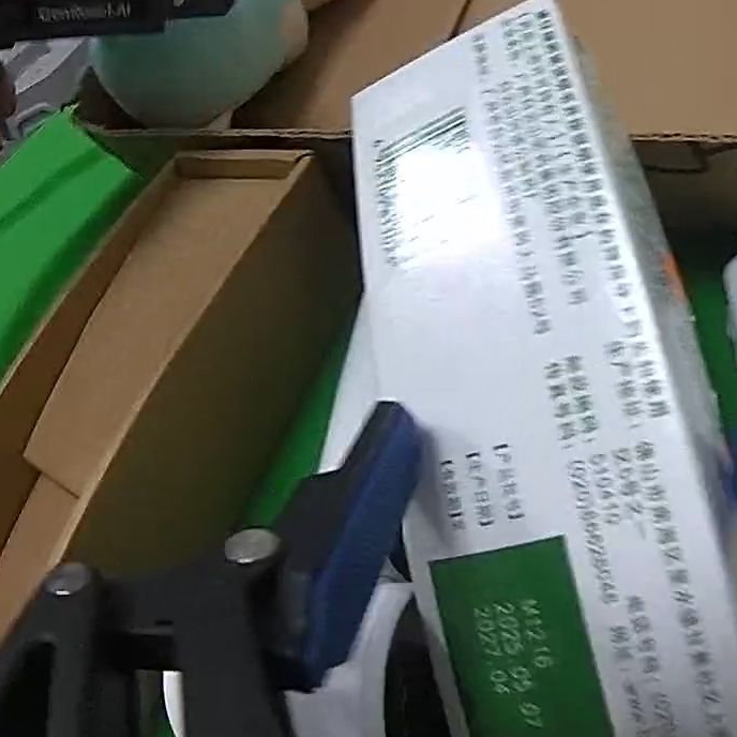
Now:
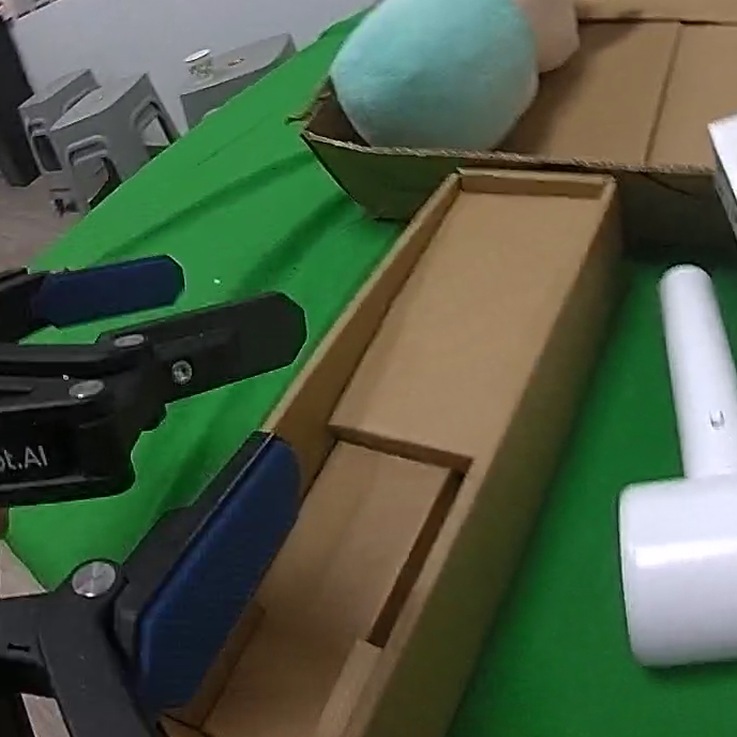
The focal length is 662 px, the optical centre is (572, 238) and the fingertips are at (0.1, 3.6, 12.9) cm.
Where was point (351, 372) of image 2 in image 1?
[48, 392]
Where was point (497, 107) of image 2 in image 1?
[244, 61]
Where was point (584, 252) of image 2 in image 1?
[243, 253]
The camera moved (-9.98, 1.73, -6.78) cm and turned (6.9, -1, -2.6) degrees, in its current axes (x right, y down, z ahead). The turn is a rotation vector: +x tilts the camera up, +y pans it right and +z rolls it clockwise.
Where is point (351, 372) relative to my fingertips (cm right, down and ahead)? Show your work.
Same point in image 1: (48, 392)
Lens distortion: too large to triangulate
Depth ≈ 21.4 cm
Right of the camera ≈ -7.5 cm
Down from the camera ≈ 4.6 cm
From the fingertips = (right, down, depth) - fingertips = (-7.5, 4.6, 21.4) - (0.1, 3.6, 12.9) = (-7.6, 1.0, 8.5) cm
Between the fingers? no
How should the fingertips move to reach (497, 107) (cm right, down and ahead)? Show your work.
Same point in image 1: (244, 61)
Lens distortion: too large to triangulate
Depth ≈ 35.6 cm
Right of the camera ≈ -4.1 cm
Down from the camera ≈ -7.2 cm
From the fingertips = (right, down, depth) - fingertips = (-4.1, -7.2, 35.6) - (0.1, 3.6, 12.9) = (-4.2, -10.8, 22.7) cm
Between the fingers? no
